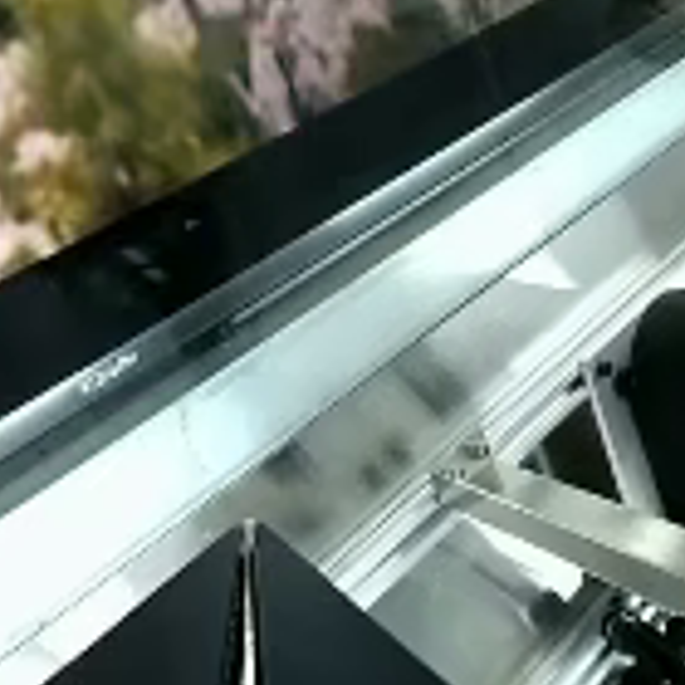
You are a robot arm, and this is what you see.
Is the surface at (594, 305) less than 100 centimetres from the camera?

Yes.

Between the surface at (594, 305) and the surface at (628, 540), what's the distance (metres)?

0.227 metres.

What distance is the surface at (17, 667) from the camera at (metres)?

0.382 metres.

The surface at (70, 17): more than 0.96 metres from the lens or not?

No.

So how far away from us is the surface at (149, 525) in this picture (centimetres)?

42.4 centimetres.

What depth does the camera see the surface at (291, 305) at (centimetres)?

48.4 centimetres.

